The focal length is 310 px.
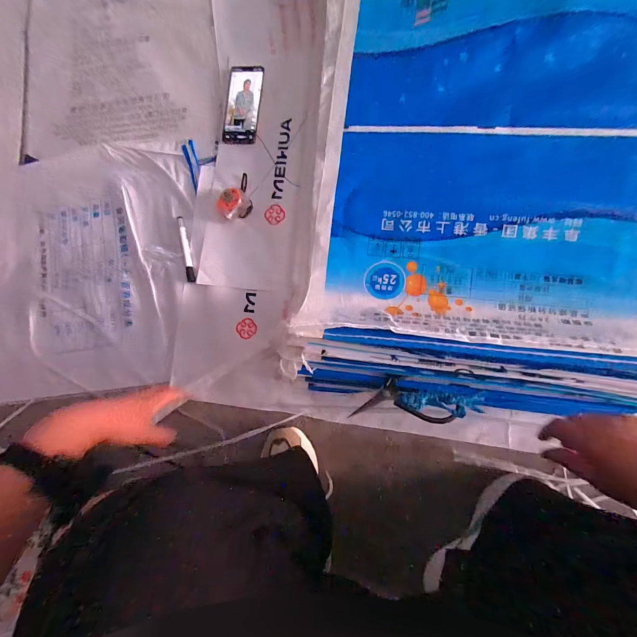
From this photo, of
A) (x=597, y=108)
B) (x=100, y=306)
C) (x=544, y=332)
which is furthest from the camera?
(x=100, y=306)

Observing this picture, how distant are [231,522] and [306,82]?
82.4 cm

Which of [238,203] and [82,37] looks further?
[82,37]

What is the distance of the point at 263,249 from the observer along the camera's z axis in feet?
2.092

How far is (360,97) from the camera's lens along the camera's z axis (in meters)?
0.581

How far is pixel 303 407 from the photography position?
599 mm

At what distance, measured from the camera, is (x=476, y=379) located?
0.455 metres

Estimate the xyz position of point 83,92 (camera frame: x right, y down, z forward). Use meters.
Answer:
(-0.549, -0.530, 0.722)

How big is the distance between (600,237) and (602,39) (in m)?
0.331

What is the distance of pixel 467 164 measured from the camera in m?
0.535

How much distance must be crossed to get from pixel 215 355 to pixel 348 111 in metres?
0.540

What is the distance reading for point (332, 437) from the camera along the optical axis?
1.942 ft

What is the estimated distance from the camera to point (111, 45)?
2.362 ft

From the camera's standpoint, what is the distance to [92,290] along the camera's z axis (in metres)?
0.698

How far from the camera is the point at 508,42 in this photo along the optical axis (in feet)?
1.758

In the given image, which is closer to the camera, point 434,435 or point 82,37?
point 434,435

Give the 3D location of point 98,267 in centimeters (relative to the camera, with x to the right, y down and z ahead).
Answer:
(-50.5, -11.8, 71.0)

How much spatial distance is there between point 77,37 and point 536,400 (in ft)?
4.022

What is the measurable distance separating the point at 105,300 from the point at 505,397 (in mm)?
803

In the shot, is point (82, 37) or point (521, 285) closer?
point (521, 285)

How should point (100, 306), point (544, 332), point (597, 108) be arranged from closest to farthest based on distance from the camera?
point (544, 332), point (597, 108), point (100, 306)

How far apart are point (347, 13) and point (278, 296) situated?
0.562 m

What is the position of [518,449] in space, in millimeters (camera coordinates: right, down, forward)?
(347, 227, 535)
